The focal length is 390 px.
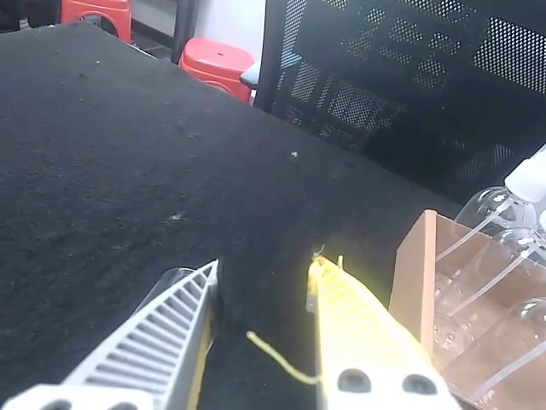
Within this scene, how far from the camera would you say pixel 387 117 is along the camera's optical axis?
539 millimetres

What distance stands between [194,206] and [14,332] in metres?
0.13

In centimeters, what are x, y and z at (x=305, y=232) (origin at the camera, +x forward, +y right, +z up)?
(29.9, 3.2, -2.5)

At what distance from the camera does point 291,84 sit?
56.0 centimetres

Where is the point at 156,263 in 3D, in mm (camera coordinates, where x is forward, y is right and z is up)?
(238, -66, -39)

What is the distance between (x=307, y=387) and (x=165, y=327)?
143mm

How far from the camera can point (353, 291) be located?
0.11 metres

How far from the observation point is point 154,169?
301mm

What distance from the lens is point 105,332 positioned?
0.20 m

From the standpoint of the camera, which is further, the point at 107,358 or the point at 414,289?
the point at 414,289

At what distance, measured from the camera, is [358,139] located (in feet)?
1.88

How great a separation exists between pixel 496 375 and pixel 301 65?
0.43 m

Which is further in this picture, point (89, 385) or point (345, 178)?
point (345, 178)

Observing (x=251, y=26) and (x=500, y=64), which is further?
(x=251, y=26)

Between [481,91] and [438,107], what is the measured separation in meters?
0.05

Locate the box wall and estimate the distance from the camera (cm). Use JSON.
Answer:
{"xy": [414, 283], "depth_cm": 24.2}

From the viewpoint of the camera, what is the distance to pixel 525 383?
25.2 centimetres

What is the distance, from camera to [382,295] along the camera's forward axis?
0.27 meters
